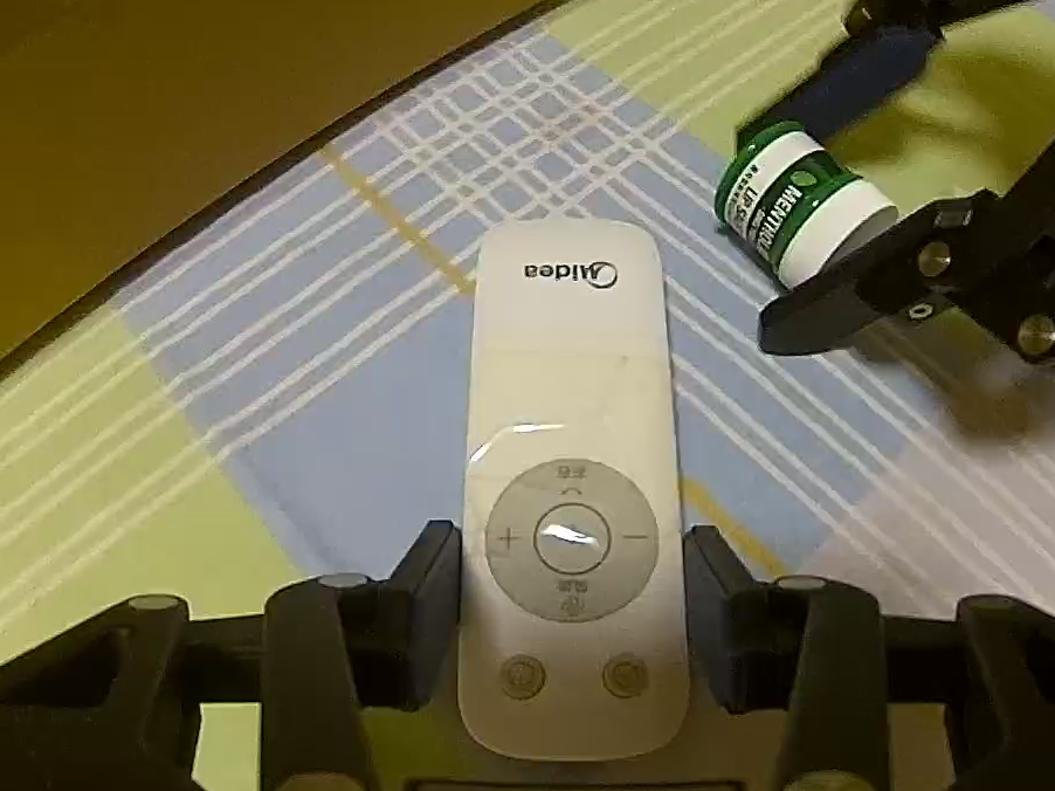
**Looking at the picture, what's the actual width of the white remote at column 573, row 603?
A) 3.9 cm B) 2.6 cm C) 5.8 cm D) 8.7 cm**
A) 3.9 cm

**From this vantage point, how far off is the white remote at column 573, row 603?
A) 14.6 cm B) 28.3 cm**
A) 14.6 cm

